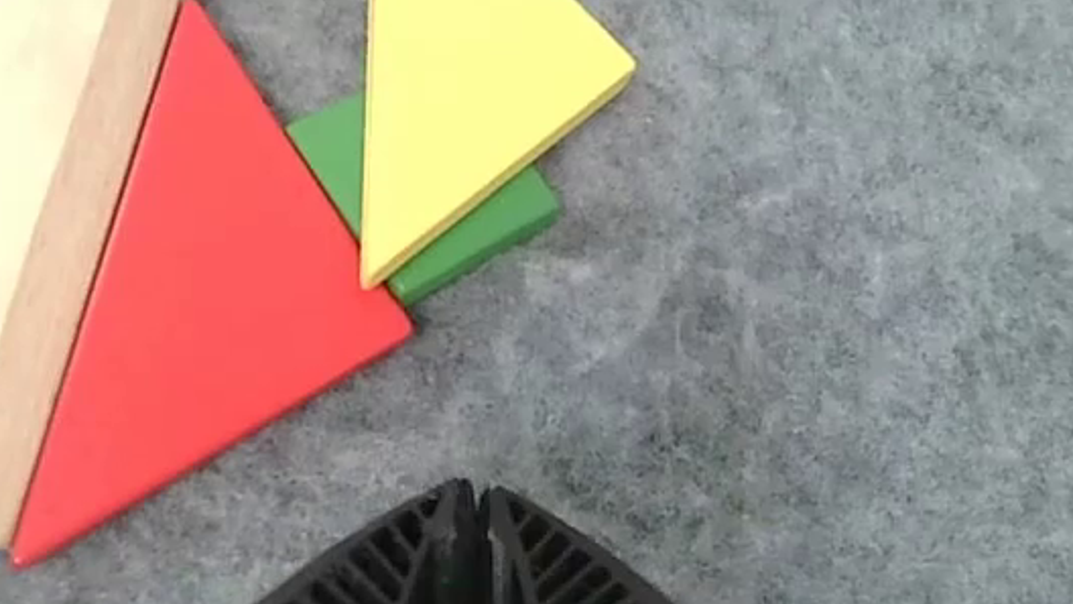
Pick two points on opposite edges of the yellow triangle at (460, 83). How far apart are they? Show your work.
Physical size ~ 4.9 cm
Endpoints: (366, 81), (620, 88)
Size in pixels = sqrt((620 - 366)**2 + (88 - 81)**2) = 254 px
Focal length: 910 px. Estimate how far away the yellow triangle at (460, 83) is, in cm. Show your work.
Depth = focal length * physical size / size in pixels = 910 * 4.9 / 254 = 17.6 cm
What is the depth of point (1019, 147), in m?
0.217
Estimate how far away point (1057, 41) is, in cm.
23.1
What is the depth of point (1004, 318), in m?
0.204
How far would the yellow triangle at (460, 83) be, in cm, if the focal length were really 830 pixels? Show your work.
Depth = focal length * physical size / size in pixels = 830 * 4.9 / 254 = 16.0 cm
